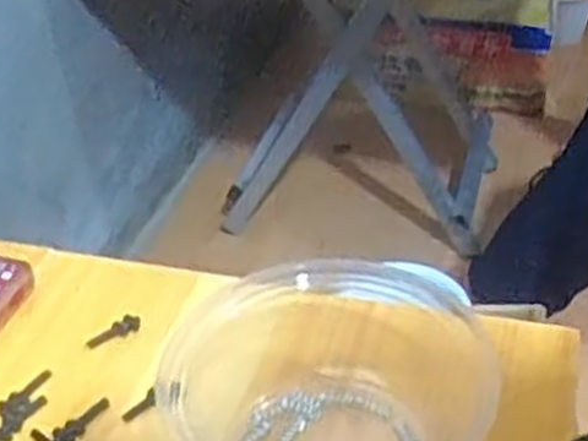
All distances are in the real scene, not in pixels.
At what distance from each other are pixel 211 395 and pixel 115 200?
2.829 feet

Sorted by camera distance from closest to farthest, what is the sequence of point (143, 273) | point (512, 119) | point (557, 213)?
point (143, 273) < point (557, 213) < point (512, 119)

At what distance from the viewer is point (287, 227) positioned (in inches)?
56.61

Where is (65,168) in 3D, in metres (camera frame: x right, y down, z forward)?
(-0.271, -0.063, 1.163)

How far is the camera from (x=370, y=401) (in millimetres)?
454

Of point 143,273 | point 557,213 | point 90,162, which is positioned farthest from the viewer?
point 90,162

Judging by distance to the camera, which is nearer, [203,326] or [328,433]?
[328,433]

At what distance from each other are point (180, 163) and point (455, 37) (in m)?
0.508

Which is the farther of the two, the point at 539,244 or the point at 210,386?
the point at 539,244

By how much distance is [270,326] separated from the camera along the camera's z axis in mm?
500

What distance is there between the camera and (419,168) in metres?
1.311

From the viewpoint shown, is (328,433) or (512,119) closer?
(328,433)

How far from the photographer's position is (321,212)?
1.431 m

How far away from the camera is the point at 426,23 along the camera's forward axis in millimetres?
1587

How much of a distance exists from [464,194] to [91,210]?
0.613m

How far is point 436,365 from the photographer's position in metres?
0.459

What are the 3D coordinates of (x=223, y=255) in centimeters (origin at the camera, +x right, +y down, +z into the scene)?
(-10.2, 5.0, 142.7)

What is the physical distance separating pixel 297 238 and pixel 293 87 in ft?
0.791

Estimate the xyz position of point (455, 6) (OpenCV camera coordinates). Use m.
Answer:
(0.267, -0.355, 1.545)

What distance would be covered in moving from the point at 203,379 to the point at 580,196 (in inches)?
26.27

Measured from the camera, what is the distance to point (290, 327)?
0.499 m

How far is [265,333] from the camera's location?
1.633 ft

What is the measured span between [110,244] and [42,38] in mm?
318
